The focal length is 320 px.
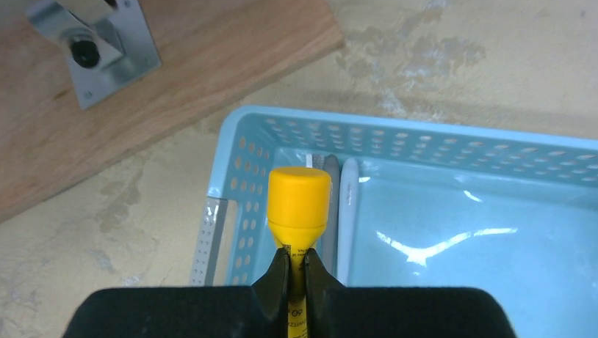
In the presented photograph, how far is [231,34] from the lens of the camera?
311 millimetres

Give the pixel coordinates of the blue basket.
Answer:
[427,135]

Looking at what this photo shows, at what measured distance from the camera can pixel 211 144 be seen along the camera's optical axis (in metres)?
0.31

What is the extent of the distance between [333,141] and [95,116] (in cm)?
25.3

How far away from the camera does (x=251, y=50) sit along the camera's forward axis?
0.30 m

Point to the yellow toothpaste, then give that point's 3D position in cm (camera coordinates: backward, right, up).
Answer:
(299, 201), at (-13.4, 0.0, -1.4)

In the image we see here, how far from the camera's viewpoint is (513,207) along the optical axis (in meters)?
0.24

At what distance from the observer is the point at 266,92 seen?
1.010 ft

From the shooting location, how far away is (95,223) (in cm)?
32.7

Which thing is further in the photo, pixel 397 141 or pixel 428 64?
pixel 428 64

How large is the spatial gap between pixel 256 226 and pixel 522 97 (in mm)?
245

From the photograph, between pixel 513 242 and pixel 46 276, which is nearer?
pixel 513 242

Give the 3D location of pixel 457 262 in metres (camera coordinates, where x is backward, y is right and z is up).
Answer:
(-0.247, 0.125, -0.074)

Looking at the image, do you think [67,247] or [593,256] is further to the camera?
[67,247]

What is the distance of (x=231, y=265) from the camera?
0.788 feet

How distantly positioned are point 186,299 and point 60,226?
0.39m

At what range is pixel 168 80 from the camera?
12.55 inches

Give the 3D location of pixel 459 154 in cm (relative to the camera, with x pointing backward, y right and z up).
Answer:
(-21.6, 11.0, 1.0)

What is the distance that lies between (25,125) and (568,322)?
1.756 feet
